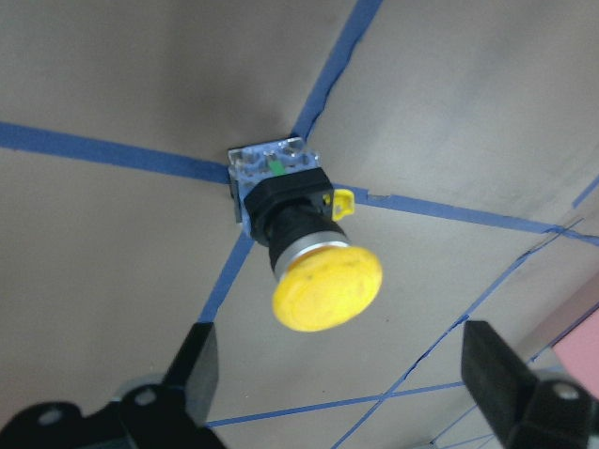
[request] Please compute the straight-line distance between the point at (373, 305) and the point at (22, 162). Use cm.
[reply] Approximately 23.7 centimetres.
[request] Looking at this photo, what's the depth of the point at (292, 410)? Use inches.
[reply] Estimated at 15.7 inches.
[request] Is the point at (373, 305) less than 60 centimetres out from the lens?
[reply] yes
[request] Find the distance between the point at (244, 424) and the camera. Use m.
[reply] Roughly 0.384 metres.
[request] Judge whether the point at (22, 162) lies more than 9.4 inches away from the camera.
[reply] no
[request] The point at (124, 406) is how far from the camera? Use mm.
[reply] 98 millimetres or so.
